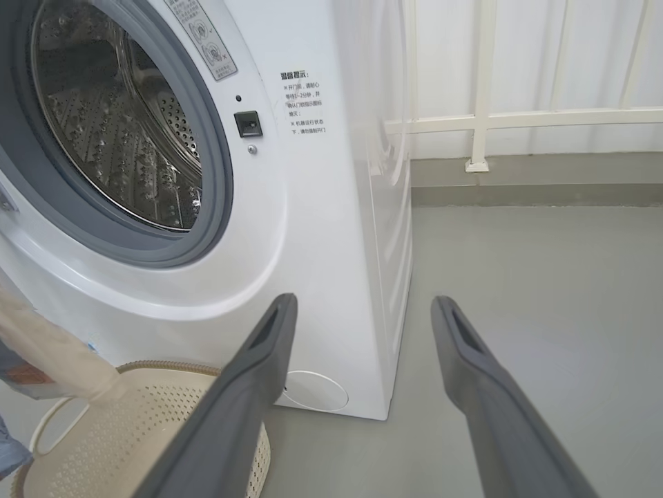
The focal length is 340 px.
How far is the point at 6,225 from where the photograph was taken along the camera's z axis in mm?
483

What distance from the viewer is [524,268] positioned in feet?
2.520

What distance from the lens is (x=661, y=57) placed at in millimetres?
817

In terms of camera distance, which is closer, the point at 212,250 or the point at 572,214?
the point at 212,250

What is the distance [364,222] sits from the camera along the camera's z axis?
0.323m

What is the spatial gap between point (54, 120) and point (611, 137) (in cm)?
138.3

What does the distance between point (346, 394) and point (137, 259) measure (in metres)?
0.338

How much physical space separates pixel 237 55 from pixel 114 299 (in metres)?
0.407

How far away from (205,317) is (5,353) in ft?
0.689

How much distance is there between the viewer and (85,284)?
20.18 inches

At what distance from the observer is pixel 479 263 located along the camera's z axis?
814 mm

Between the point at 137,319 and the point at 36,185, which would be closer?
the point at 36,185

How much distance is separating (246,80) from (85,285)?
0.411 metres

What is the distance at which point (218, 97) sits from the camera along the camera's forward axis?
0.302 meters

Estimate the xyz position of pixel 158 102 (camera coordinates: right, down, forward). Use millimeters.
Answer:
(-326, -276, 661)

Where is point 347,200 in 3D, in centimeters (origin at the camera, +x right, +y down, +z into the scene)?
(1.4, -4.3, 30.6)

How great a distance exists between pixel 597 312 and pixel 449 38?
79.4cm

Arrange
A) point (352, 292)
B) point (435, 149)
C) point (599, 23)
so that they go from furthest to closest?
point (435, 149)
point (599, 23)
point (352, 292)

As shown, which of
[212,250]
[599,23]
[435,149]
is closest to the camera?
[212,250]

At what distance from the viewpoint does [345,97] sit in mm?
260

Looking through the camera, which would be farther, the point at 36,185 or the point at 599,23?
the point at 599,23

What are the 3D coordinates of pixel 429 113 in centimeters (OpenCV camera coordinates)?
(30.5, -42.4, 105.9)

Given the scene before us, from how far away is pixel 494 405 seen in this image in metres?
0.066
